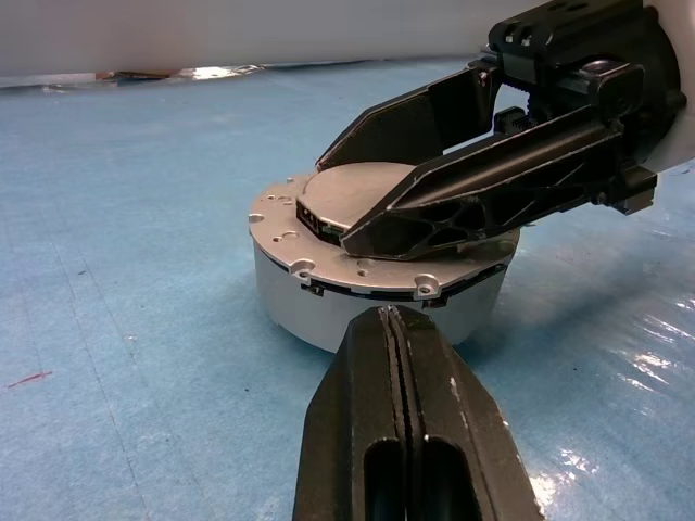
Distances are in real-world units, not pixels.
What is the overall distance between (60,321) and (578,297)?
0.657 feet

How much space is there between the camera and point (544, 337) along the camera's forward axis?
0.516 feet

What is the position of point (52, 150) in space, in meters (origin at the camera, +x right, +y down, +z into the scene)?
(-0.183, -0.070, 0.264)

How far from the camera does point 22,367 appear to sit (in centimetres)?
13.2

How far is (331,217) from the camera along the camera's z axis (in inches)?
4.65

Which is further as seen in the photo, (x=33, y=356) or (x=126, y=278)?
(x=126, y=278)

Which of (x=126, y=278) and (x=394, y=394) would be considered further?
(x=126, y=278)

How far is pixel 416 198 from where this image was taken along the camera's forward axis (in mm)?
103

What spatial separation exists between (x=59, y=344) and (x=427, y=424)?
13.4 centimetres

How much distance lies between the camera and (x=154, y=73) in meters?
0.503

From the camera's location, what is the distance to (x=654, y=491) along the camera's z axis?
0.368ft

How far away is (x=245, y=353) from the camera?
0.481 ft

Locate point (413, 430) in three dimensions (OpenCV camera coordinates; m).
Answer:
(0.009, 0.024, 0.061)

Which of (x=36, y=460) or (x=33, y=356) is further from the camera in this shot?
(x=33, y=356)

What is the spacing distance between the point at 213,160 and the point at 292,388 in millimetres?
185

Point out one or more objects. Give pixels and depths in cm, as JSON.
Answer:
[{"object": "motor housing", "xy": [326, 309], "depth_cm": 11.9}]

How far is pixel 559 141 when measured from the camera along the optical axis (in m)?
0.111

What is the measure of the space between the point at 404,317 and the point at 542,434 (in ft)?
0.230
